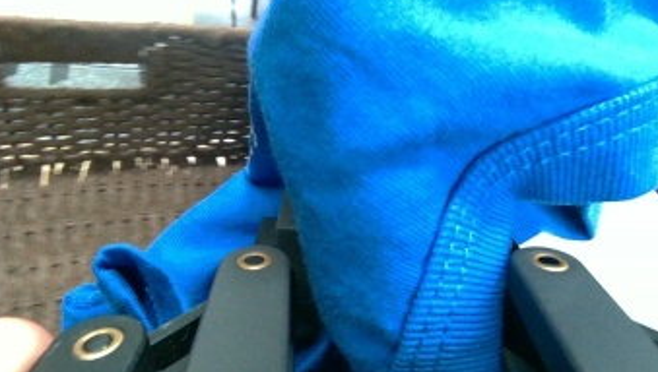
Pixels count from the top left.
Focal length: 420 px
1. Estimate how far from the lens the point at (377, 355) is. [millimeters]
73 mm
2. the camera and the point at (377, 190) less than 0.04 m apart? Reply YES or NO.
NO
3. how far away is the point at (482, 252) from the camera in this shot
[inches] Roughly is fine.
3 in
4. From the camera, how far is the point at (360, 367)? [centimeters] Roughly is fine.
8 cm
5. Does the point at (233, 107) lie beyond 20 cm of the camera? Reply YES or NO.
YES
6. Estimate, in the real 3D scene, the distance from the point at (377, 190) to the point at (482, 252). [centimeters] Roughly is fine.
2 cm
